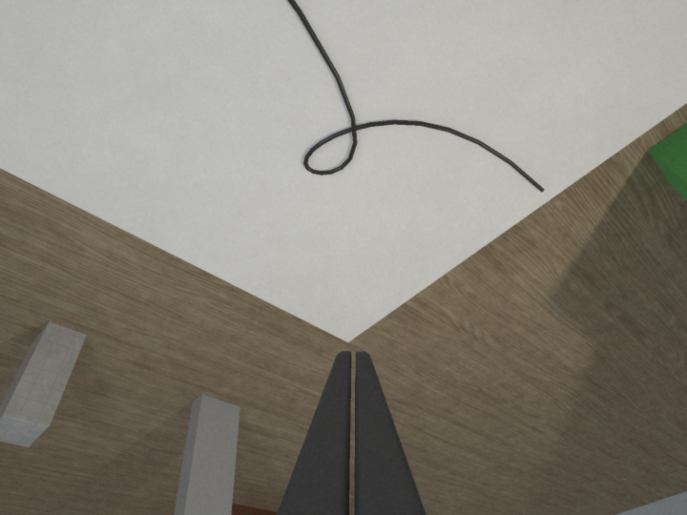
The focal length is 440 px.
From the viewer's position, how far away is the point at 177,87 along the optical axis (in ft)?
0.873

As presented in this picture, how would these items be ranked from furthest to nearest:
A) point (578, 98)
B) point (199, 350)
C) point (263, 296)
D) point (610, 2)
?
point (199, 350) → point (263, 296) → point (578, 98) → point (610, 2)

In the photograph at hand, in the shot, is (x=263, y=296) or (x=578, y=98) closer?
(x=578, y=98)

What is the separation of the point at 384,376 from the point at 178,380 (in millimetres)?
798

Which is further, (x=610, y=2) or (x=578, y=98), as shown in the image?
(x=578, y=98)

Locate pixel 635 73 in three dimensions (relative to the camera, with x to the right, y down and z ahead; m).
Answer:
(0.189, -0.119, 0.288)

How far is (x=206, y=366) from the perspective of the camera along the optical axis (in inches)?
64.74

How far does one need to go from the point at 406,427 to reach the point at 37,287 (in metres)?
1.633

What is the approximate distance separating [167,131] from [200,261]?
0.377 ft

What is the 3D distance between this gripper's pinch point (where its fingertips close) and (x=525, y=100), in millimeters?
267

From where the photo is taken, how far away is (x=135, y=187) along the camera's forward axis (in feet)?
1.016

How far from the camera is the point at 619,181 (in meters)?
1.236

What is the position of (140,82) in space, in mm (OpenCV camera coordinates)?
(-120, -103, 262)

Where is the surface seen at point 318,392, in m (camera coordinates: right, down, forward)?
(-0.105, 0.559, 1.840)

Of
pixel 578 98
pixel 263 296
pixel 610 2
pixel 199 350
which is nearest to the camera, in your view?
pixel 610 2

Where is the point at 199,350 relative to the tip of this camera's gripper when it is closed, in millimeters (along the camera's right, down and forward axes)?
(-511, 309, 1487)

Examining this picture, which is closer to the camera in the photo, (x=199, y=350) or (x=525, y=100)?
(x=525, y=100)

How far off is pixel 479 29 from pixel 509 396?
2030 mm

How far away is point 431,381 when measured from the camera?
1.869 meters

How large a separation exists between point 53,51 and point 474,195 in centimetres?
28.7

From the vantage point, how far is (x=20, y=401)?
1212 mm

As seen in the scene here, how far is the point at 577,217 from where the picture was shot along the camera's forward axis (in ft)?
4.310

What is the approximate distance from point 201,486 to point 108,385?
0.518m

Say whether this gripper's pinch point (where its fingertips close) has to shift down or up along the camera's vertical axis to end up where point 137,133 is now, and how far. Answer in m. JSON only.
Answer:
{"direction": "up", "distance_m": 0.099}

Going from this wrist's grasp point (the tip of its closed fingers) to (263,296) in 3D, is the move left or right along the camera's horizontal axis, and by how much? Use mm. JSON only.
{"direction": "left", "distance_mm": 73}

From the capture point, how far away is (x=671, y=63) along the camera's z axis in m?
0.285

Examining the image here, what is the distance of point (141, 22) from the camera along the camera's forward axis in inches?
9.49
